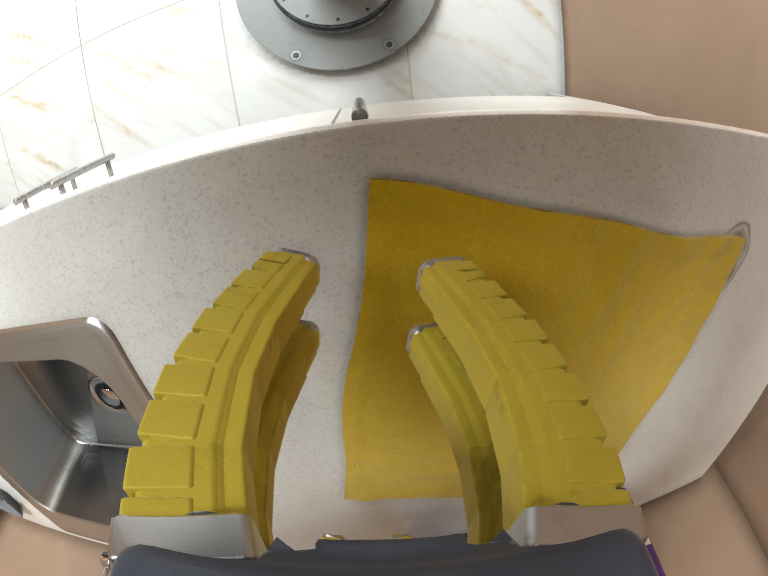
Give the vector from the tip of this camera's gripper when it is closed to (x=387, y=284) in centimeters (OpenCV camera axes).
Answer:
(0.9, -1.1, 8.0)

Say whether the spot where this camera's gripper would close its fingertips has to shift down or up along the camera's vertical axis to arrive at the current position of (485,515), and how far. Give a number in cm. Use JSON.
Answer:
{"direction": "down", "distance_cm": 5.0}

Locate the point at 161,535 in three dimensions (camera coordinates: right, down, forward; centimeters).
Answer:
(-3.4, 3.8, 4.3)

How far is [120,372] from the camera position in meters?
0.254

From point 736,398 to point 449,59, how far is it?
1025mm

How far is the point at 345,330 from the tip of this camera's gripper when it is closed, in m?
0.104

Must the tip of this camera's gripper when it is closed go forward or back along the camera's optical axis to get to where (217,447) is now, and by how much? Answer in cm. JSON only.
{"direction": "back", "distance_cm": 8.3}

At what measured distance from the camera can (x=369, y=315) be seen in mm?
236

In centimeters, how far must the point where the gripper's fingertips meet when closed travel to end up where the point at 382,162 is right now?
8.8

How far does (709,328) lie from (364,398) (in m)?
0.339

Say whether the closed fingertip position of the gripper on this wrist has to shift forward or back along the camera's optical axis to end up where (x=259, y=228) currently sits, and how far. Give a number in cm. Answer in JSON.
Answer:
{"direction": "forward", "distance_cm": 6.0}

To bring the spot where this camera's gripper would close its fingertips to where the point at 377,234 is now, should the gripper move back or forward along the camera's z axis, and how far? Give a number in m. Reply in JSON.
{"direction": "forward", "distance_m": 0.062}

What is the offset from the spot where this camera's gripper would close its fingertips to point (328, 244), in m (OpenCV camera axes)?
(-0.025, -0.033, 0.069)

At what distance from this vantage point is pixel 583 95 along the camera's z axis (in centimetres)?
88.2

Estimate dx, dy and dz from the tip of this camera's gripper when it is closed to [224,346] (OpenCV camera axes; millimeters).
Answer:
(-32, 6, -60)

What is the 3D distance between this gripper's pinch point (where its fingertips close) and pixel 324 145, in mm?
94

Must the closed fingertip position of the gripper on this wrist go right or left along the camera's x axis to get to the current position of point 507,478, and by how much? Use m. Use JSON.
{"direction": "right", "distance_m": 0.033}

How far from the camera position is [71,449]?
553 millimetres

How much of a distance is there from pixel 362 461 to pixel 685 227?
13.06 inches

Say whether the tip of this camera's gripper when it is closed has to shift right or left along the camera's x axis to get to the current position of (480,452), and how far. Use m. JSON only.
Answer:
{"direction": "right", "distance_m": 0.035}
